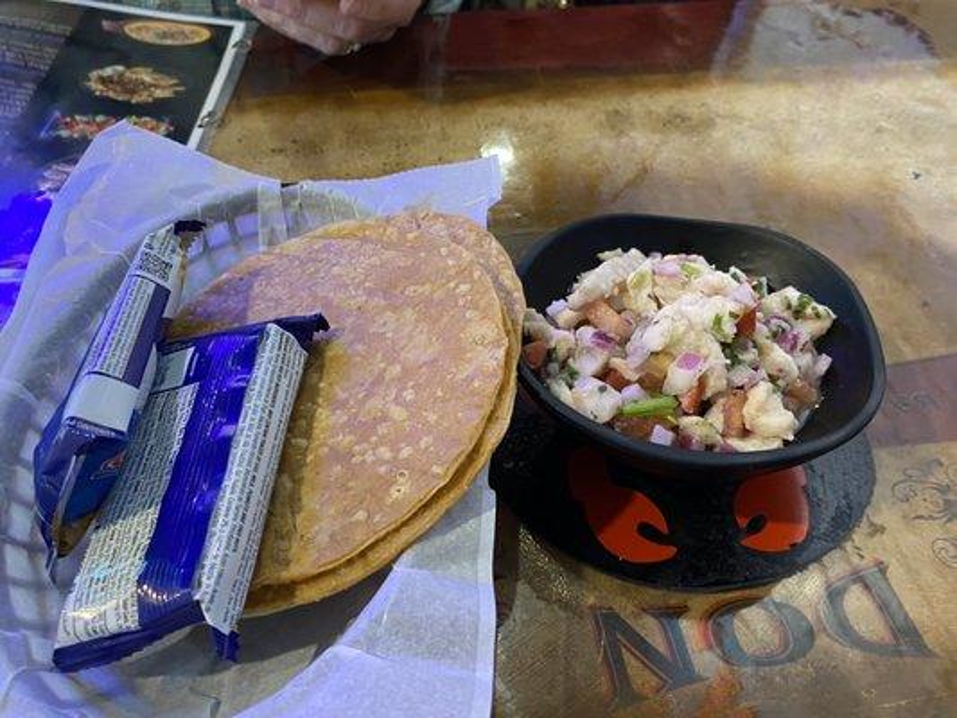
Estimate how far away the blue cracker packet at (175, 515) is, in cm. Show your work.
Edges: (320, 314), (56, 667)
True size ≈ 13.0 cm
Size in the image = √((320 − 56)² + (667 − 314)²) = 441 px
Focal length ≈ 850 px
Depth = focal length × true size / size in the image = 850 × 13.0 / 441 = 25.1 cm
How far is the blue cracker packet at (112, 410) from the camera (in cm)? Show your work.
Edges: (199, 220), (49, 571)
True size ≈ 11.6 cm
Size in the image = √((199 − 49)² + (571 − 220)²) = 382 px
Depth = focal length × true size / size in the image = 850 × 11.6 / 382 = 25.8 cm
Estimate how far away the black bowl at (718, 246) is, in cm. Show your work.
Edges: (520, 367), (884, 367)
True size ≈ 14.5 cm
Size in the image = 884 − 520 = 364 px
Depth = focal length × true size / size in the image = 850 × 14.5 / 364 = 33.9 cm
